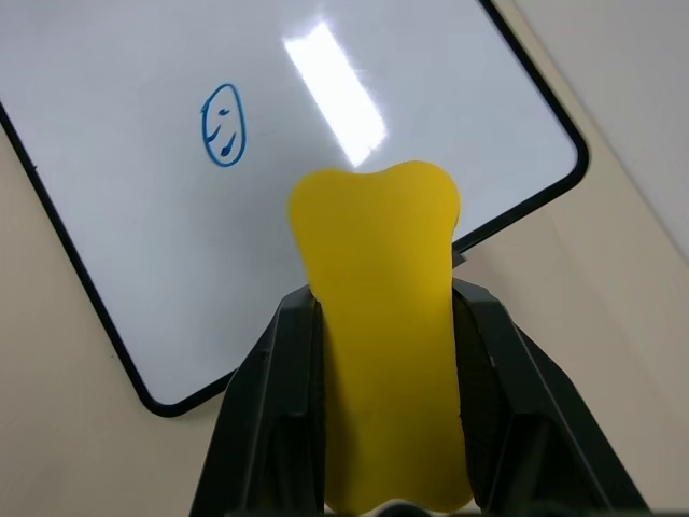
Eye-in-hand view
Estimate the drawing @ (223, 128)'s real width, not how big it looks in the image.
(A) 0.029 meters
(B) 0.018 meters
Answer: B
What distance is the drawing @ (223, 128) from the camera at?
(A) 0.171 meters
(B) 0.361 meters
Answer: A
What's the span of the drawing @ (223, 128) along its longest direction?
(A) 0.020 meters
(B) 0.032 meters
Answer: B
